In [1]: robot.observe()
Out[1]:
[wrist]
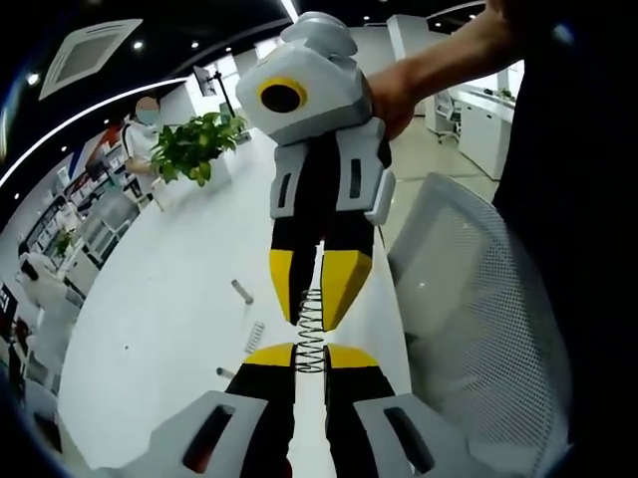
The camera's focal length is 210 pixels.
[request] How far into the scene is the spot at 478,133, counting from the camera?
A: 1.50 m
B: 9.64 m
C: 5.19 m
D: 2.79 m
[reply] A
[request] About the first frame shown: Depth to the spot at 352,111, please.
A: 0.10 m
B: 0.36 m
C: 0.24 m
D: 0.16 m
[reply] A
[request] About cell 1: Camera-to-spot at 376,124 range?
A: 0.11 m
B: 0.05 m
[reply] A
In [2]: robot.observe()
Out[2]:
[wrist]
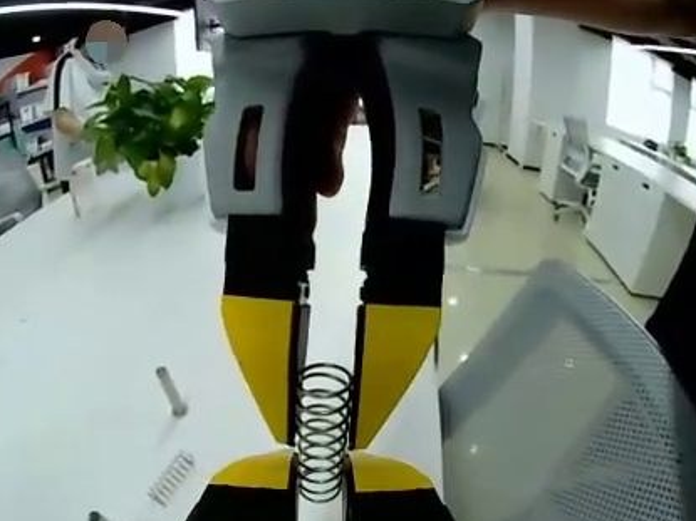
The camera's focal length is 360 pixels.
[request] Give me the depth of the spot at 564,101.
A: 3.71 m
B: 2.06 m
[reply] A
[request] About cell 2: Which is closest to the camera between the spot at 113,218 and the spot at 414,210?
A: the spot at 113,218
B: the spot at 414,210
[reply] B
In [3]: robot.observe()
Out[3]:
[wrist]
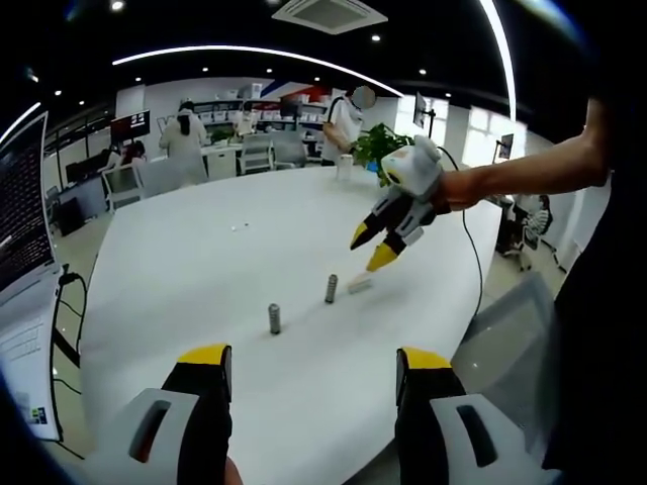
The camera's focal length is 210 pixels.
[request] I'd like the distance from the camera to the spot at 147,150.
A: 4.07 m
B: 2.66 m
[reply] B
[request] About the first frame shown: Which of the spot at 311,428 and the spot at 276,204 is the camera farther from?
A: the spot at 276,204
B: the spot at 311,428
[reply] B
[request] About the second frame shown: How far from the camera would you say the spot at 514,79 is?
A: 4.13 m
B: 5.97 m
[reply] A
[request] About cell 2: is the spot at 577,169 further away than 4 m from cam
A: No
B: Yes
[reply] A
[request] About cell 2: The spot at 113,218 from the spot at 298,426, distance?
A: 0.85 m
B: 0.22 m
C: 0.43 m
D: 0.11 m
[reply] A
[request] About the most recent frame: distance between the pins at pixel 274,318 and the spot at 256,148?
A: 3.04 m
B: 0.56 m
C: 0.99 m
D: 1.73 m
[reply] A
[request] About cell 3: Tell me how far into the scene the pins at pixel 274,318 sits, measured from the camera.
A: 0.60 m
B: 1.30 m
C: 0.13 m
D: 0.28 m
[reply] D
